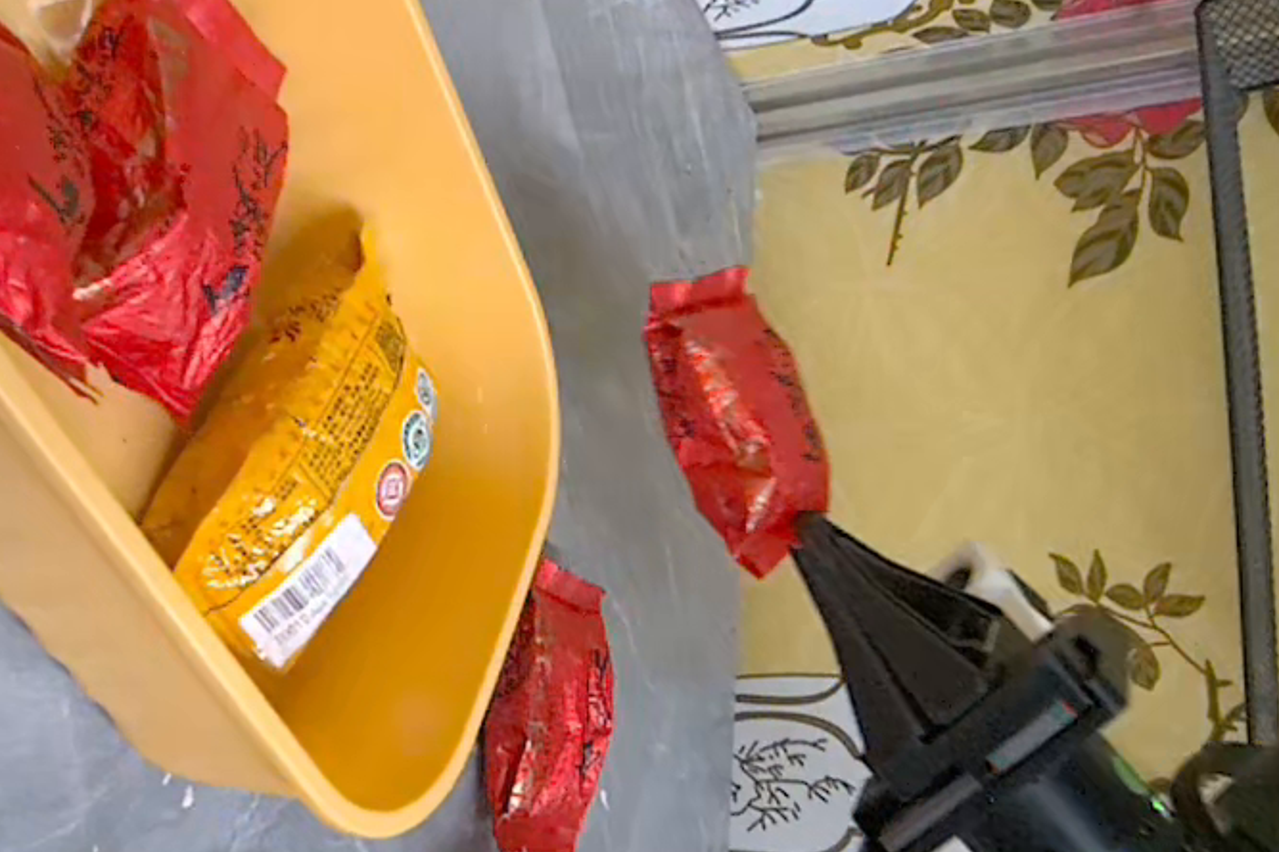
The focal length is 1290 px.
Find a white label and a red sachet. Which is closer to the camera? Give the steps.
White label: at (326, 568), depth ≈ 33.4 cm
Red sachet: at (723, 369), depth ≈ 43.0 cm
Compare the depths: 33.4 < 43.0
Closer to the camera: white label
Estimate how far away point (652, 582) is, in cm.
63.5
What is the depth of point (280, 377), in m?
0.324
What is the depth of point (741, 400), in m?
0.431
